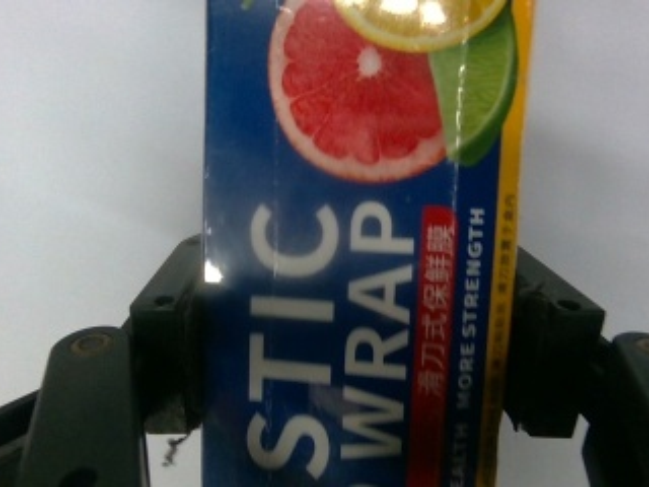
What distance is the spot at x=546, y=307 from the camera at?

Around 2.9 inches.

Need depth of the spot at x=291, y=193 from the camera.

Its depth is about 2.8 inches.

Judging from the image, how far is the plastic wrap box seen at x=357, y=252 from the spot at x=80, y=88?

approx 4.1 inches

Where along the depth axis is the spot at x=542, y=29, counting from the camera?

4.7 inches or so.

